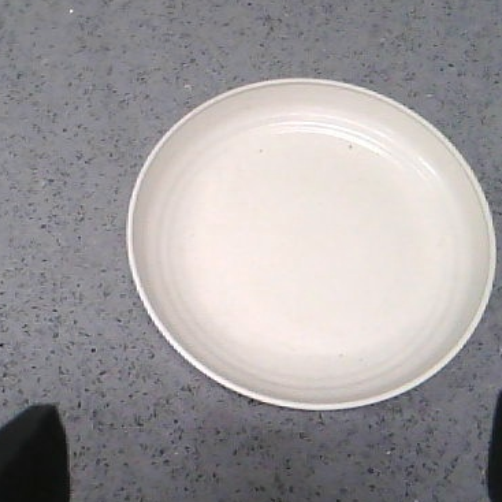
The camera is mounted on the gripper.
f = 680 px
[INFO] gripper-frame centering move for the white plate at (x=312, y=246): 2.4 centimetres right and 5.4 centimetres down
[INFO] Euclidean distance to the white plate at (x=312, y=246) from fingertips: 26.1 centimetres
